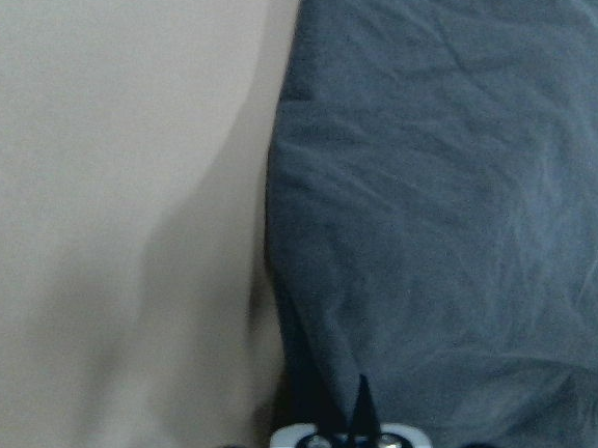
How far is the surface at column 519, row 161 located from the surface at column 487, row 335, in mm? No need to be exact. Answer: Approx. 86 mm.
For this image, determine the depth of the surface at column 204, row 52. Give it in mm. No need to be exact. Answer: Approx. 149 mm.
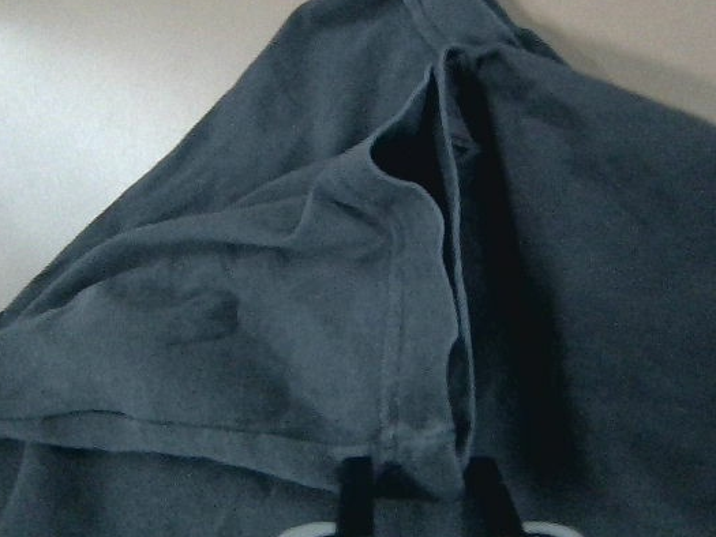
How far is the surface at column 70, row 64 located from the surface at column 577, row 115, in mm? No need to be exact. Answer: Approx. 270 mm.
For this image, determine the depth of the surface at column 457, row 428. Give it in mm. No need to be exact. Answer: Approx. 166 mm.
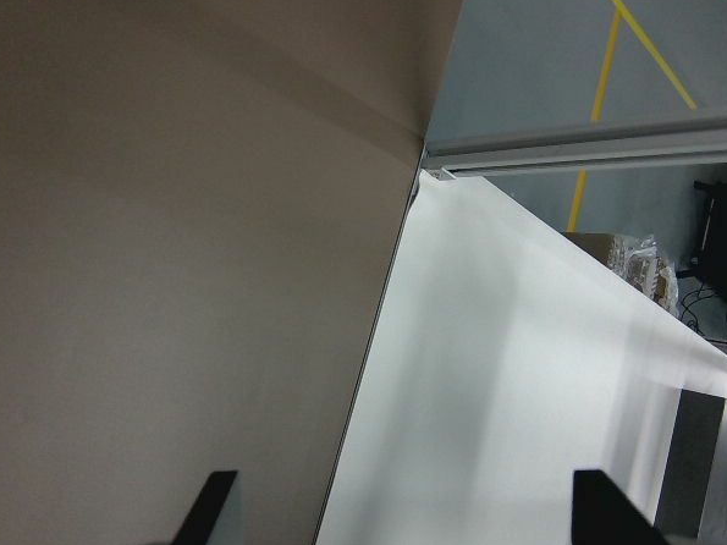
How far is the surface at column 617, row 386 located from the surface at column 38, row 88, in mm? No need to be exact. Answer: Approx. 916 mm.
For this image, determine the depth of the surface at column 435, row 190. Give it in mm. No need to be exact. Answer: Approx. 595 mm.
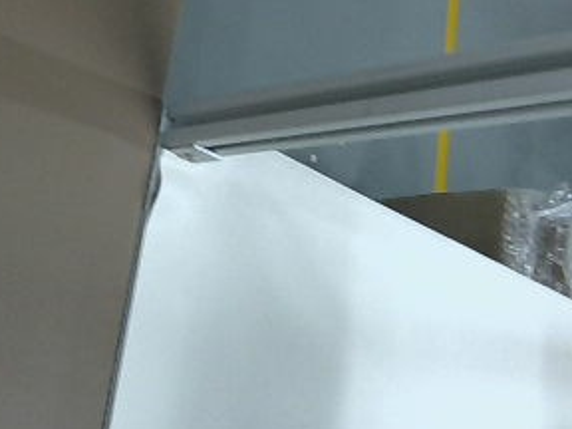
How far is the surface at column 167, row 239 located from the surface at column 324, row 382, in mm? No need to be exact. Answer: Approx. 193 mm.
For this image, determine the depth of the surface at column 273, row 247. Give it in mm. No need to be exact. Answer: Approx. 649 mm.
